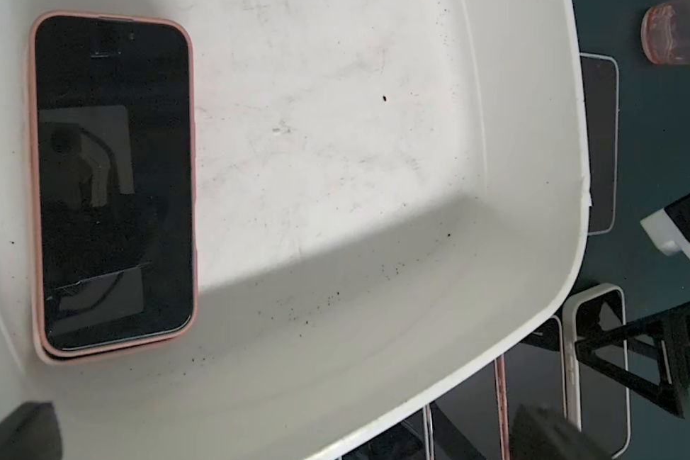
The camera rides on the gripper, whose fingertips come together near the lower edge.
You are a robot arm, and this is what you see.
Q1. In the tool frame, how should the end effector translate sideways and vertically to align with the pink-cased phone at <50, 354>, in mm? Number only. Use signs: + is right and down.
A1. -112, 90

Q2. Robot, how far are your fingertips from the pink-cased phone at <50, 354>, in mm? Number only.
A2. 177

